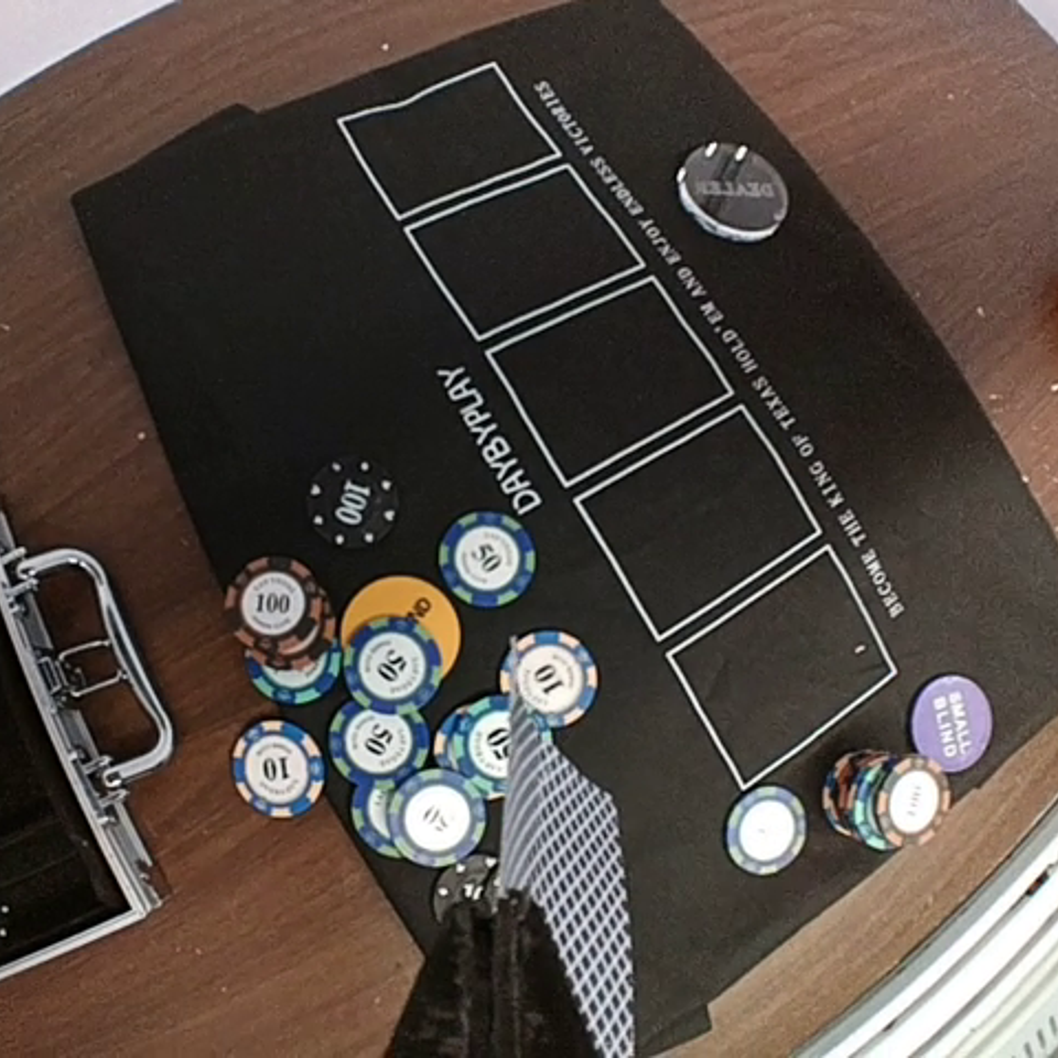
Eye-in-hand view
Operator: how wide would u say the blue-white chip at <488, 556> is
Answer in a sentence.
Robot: I'd estimate 0.040 m.
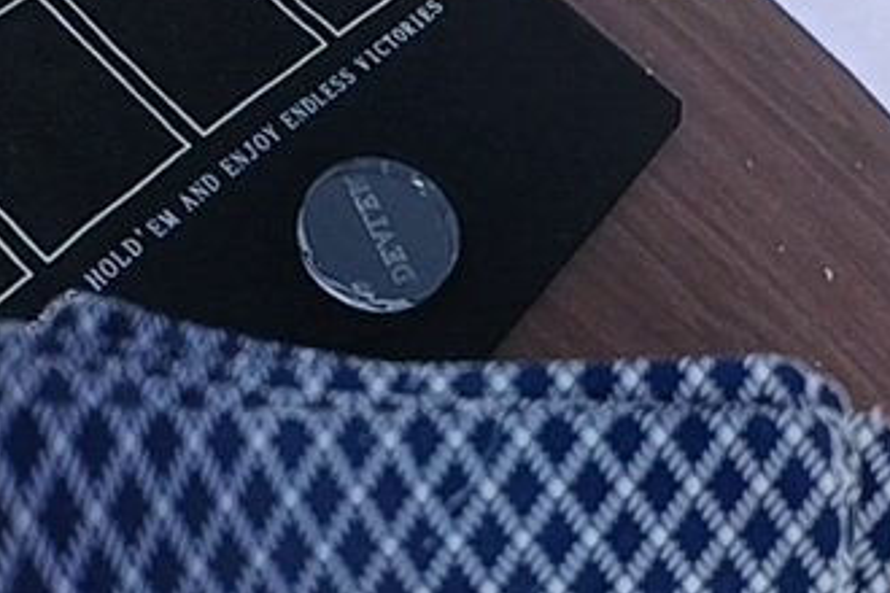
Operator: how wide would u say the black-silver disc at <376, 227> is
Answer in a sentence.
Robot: I'd estimate 0.060 m.
